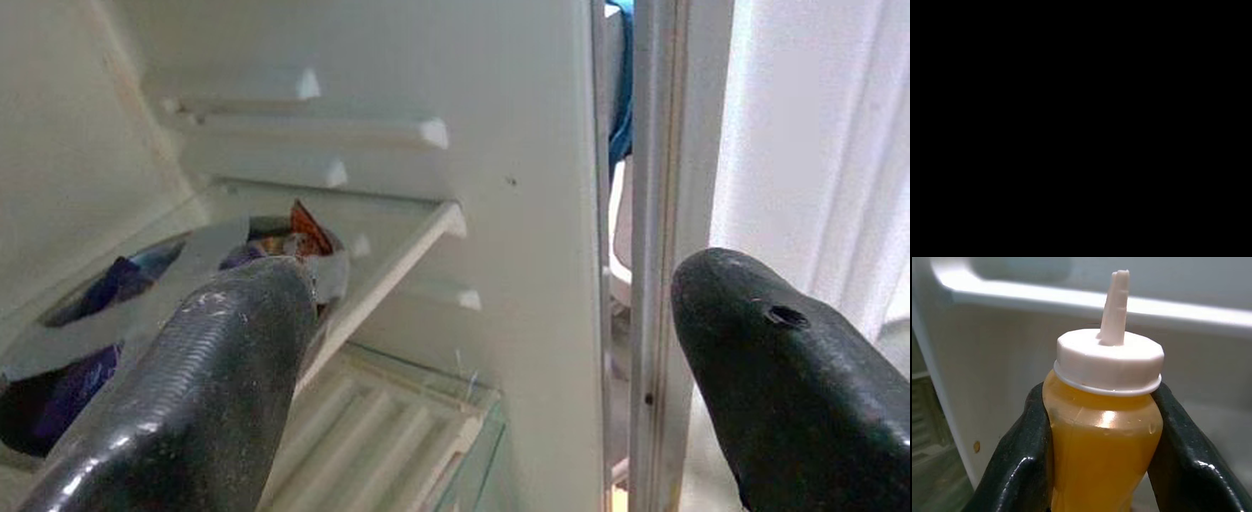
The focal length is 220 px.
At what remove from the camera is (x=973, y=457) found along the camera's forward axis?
20.8 centimetres

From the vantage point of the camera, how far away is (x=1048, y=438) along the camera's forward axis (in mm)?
61

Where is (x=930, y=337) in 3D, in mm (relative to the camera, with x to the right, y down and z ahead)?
(-94, -27, 132)

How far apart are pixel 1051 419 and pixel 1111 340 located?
0.029 metres

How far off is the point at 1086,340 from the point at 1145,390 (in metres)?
0.023

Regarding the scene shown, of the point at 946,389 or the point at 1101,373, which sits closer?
the point at 1101,373

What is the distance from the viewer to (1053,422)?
63mm

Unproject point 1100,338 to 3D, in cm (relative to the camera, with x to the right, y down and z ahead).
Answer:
(0.6, -1.3, 6.4)

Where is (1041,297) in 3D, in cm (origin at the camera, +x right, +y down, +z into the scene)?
(-2.3, -4.8, 12.1)

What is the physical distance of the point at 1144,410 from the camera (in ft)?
0.204

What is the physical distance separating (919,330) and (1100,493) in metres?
0.136

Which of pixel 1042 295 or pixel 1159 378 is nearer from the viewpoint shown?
pixel 1159 378

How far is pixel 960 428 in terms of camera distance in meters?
0.182

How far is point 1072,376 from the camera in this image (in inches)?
2.41

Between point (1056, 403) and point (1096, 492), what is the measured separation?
0.105 ft

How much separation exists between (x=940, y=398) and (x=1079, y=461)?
5.61 inches

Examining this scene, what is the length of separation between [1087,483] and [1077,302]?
0.093 meters

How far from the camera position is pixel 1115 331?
6.1 cm

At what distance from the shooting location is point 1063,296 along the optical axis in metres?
0.123

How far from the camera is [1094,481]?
0.066 metres

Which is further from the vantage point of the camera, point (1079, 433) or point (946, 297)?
point (946, 297)
